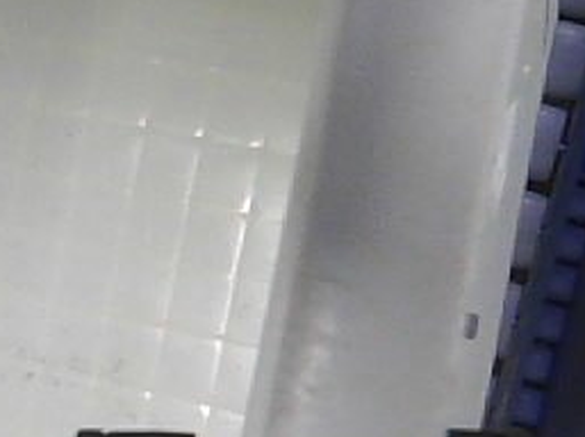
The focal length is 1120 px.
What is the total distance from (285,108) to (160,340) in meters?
0.074

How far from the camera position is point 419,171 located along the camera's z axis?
0.096 meters

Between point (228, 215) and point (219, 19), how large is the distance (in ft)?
0.181

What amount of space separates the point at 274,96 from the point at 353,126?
8.57 inches

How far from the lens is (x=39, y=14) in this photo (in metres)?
0.320

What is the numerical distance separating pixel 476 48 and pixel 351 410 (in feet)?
0.108

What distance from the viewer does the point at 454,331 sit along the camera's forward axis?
0.315 ft

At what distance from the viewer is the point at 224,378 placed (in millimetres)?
314

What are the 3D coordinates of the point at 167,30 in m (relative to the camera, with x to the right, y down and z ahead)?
(-0.035, -0.053, 0.313)

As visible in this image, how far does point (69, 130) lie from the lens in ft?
1.043

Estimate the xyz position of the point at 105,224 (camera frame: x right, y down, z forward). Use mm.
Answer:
(-53, 2, 317)

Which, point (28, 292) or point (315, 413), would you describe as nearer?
point (315, 413)

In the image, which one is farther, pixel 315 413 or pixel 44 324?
pixel 44 324

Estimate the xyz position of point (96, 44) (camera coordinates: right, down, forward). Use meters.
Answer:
(-0.056, -0.049, 0.316)

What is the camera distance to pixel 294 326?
3.79 inches

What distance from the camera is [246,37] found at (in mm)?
312

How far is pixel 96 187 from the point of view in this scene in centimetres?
31.7

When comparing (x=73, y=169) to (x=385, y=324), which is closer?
(x=385, y=324)

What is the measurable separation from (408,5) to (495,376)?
274 millimetres

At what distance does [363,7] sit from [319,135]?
12 mm

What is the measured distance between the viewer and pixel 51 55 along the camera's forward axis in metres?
0.319
